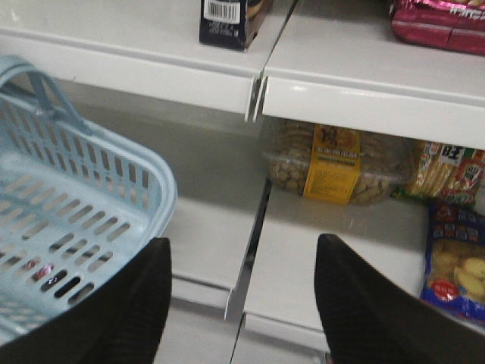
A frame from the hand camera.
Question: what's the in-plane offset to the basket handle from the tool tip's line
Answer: left by 174 mm, then up by 43 mm

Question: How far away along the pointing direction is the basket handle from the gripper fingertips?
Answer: 198 mm

